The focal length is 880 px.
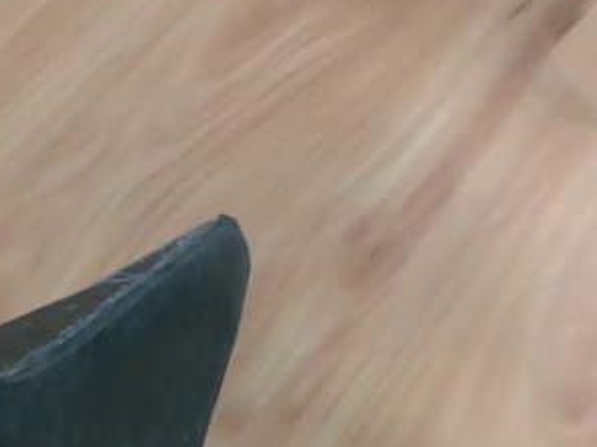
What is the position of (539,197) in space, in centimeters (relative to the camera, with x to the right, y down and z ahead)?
(10.6, -1.1, 37.8)

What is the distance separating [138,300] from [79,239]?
28.2 cm

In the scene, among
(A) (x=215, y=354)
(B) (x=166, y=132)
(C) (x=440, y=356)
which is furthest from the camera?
(B) (x=166, y=132)

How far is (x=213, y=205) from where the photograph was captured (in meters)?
0.387

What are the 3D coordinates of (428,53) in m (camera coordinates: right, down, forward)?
(0.059, -0.078, 0.395)

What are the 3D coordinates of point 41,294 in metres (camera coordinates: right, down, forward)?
(-0.099, 0.027, 0.383)

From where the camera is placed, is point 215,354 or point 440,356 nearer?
point 215,354

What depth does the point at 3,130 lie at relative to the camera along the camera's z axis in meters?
0.398

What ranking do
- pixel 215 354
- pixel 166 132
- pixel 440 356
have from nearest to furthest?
pixel 215 354 → pixel 440 356 → pixel 166 132

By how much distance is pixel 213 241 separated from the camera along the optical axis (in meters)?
0.140

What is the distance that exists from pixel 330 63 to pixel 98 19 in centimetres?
10.3

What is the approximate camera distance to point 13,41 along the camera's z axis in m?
0.406

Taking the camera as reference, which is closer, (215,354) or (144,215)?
(215,354)

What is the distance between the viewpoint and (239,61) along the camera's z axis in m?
0.399

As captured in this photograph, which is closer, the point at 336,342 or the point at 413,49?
the point at 336,342

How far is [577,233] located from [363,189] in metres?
0.096

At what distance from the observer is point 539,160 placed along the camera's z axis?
38.1cm

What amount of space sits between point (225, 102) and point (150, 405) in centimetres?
28.8

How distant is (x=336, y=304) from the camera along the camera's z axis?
375 mm

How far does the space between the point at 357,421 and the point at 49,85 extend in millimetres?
193

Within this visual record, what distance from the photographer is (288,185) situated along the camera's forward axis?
0.387 m

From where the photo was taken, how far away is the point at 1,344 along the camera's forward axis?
10.2 centimetres

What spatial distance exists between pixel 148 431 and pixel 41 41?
31.9 cm
